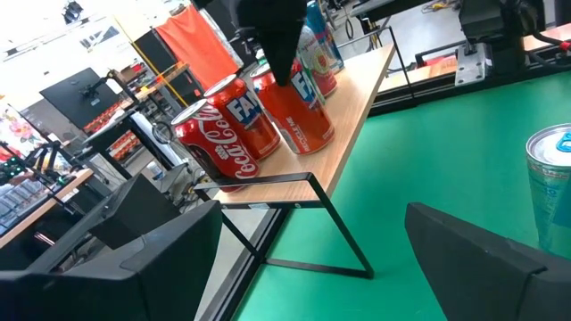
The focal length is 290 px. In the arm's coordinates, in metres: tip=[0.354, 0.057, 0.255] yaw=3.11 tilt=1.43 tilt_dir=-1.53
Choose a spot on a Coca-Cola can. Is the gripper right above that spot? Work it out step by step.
Coca-Cola can: pixel (215, 147)
Going straight down, the gripper lands: below the image
Offset right in the image ≈ -0.131 m
Offset up in the image ≈ 0.236 m
Image right, in the arm's axes = (cos(yaw), sin(yaw)) = (cos(3.11), sin(3.11)) = (-1.000, 0.032)
Image up, in the arm's axes = (-sin(yaw), cos(yaw)) = (-0.032, -1.000)
Move = offset right * image right + offset up * image up = -0.131 * (-1.000, 0.032) + 0.236 * (-0.032, -1.000) = (0.123, -0.240) m
Target = tip + move = (0.354, 0.057) + (0.123, -0.240) = (0.477, -0.183) m
Length of the move = sqrt(0.123^2 + (-0.240)^2) = 0.270 m
Lined up (within 0.02 m)? 0.270 >= 0.02, so no
